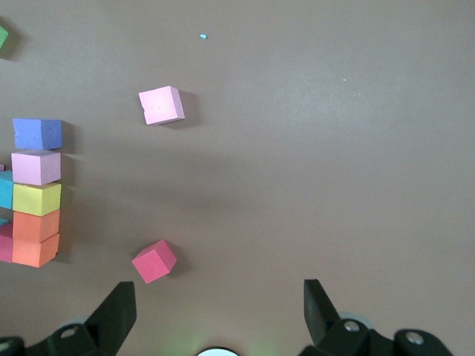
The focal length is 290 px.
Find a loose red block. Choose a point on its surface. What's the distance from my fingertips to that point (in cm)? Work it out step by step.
Where the fingertips would meet: at (220, 283), depth: about 16.4 cm
Loose red block: at (155, 262), depth: about 59.9 cm
Ahead = object depth - fingertip depth = 59.9 - 16.4 = 43.5 cm
Right of the fingertips: about -16.4 cm
Down from the fingertips: about 11.4 cm
Distance = sqrt(ahead^2 + right^2 + down^2) = sqrt(43.5^2 + (-16.4)^2 + 11.4^2) = 47.9 cm
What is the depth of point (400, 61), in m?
0.542
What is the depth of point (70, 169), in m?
0.636
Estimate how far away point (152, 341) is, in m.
0.709
